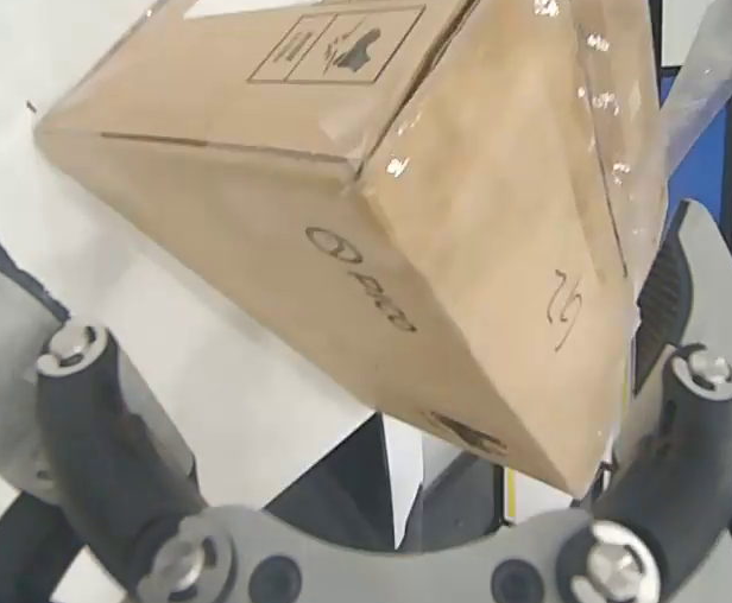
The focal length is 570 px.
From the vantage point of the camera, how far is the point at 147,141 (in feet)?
0.555

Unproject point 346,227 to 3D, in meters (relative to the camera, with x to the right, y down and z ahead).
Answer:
(-0.005, -0.019, 0.150)

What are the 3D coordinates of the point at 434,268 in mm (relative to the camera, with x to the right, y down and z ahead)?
(19, -9, 161)

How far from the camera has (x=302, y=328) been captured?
276mm

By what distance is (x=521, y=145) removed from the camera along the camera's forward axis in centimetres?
17.9

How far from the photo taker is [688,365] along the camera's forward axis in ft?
0.270

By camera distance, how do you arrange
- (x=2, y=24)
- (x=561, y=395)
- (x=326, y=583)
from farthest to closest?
(x=561, y=395), (x=2, y=24), (x=326, y=583)

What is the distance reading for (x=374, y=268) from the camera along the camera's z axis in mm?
167

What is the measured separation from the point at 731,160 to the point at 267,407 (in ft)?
3.344

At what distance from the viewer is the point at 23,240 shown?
0.220 m

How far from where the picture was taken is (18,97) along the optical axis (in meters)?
0.206

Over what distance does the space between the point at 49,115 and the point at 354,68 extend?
137 millimetres

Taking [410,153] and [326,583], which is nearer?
[326,583]

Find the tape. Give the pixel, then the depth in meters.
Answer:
(718, 45), 0.205 meters

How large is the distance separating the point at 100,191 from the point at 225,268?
0.192ft

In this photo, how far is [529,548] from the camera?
6.6 centimetres

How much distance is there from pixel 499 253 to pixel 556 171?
0.045 m

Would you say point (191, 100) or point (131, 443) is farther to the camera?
point (191, 100)
